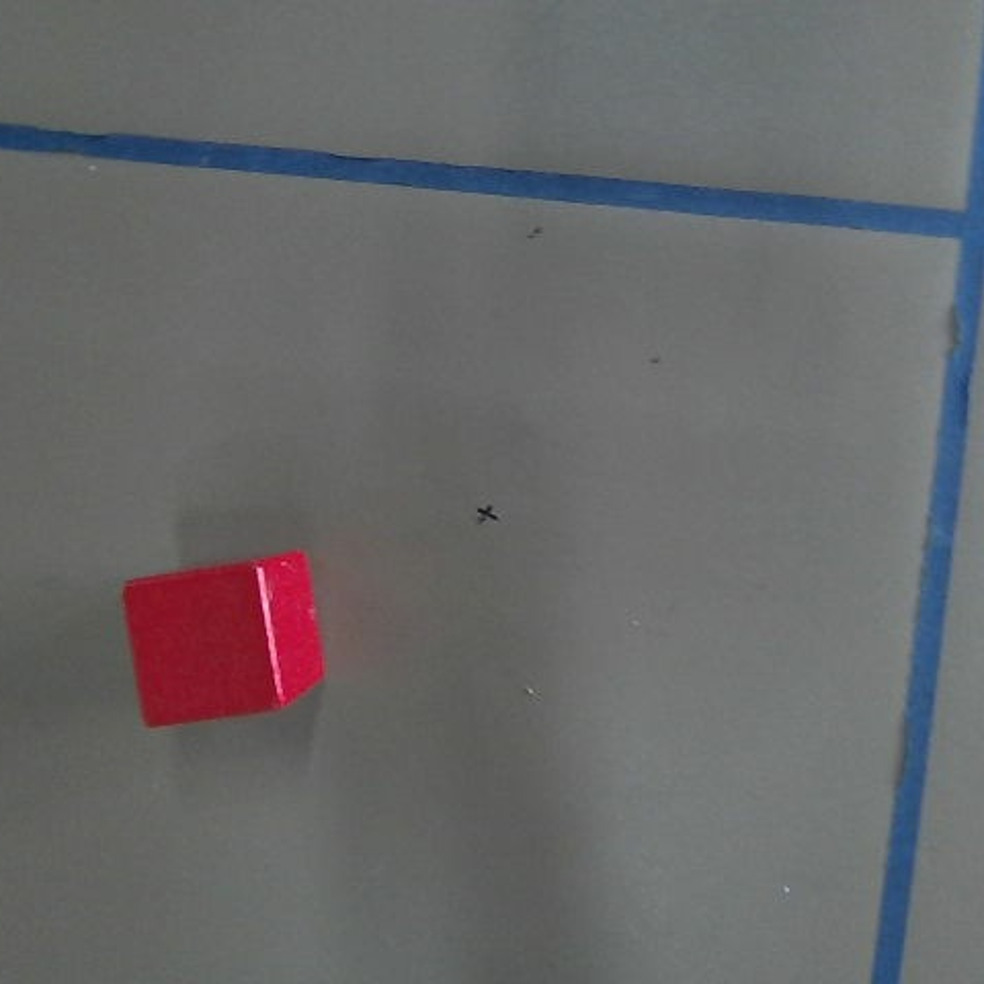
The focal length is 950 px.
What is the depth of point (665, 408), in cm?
35.2
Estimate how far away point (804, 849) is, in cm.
35.2
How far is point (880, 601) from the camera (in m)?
0.348
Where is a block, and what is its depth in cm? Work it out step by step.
Pixel: (224, 636)
Edge pixels: (134, 655), (316, 625)
Span in pixels = √((316 − 134)² + (655 − 625)²) = 184 px
Physical span ≈ 6.4 cm
Distance = focal length × physical span / span in pixels = 950 × 6.4 / 184 = 33.0 cm
